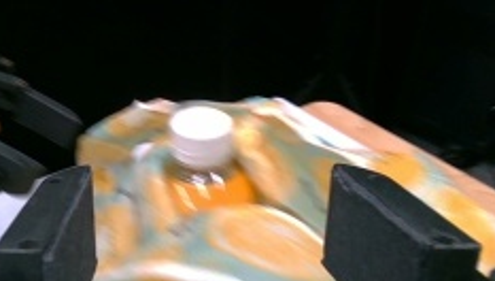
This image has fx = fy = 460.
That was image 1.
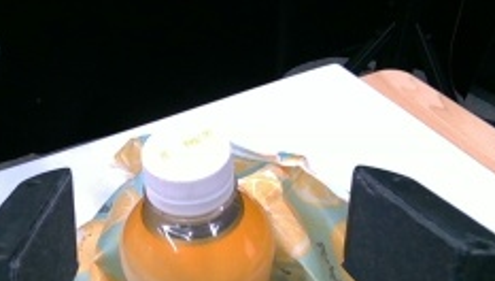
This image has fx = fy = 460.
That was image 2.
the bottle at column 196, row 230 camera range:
5.9 in.
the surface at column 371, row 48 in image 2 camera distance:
55.7 in.
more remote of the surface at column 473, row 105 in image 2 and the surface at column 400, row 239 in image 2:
The surface at column 473, row 105 in image 2.
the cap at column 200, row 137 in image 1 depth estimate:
8.7 in.
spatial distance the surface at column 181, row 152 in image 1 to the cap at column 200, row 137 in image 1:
0.5 in.
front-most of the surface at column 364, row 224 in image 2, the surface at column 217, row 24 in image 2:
The surface at column 364, row 224 in image 2.
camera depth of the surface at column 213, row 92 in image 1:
57.6 in.
